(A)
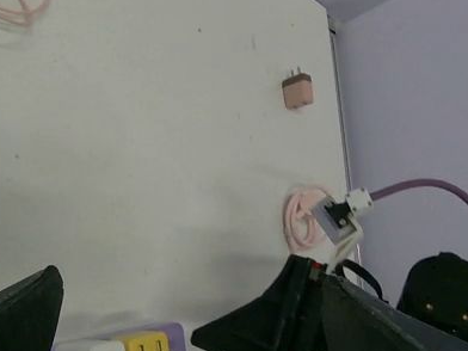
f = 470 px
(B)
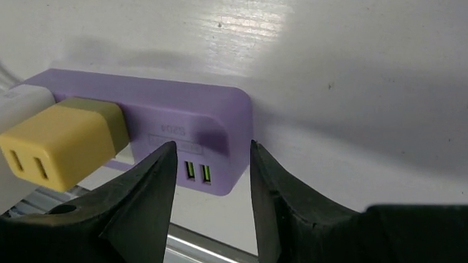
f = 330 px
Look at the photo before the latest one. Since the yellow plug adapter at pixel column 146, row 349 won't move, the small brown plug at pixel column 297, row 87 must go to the left in the image to meet it.
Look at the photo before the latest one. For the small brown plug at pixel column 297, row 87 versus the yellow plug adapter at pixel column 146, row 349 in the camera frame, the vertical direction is up.
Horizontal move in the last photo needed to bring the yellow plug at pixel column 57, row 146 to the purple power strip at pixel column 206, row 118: right.
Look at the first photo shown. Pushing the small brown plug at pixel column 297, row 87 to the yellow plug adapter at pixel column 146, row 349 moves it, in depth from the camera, closer
